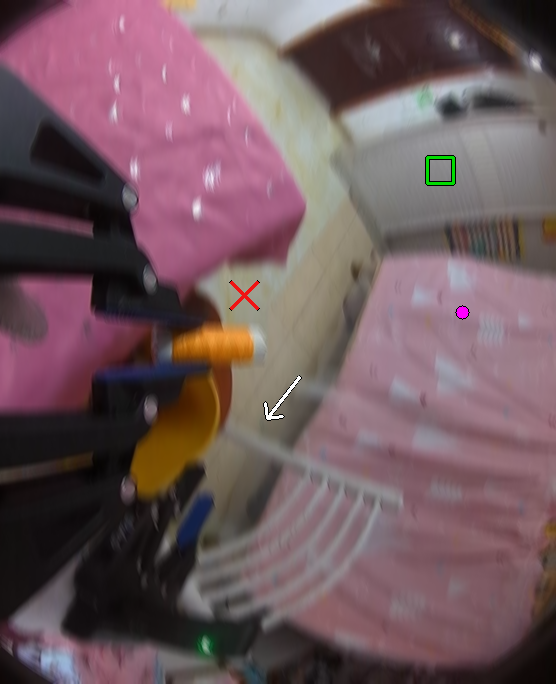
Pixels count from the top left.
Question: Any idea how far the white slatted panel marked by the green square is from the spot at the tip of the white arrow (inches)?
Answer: 74.9in

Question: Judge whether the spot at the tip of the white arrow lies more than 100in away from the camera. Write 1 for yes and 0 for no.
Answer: 0

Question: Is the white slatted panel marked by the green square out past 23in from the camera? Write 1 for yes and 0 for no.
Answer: 1

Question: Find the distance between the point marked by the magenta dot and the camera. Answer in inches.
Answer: 39.9in

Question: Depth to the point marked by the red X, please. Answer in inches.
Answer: 44.6in

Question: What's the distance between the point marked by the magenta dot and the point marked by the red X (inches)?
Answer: 42.1in

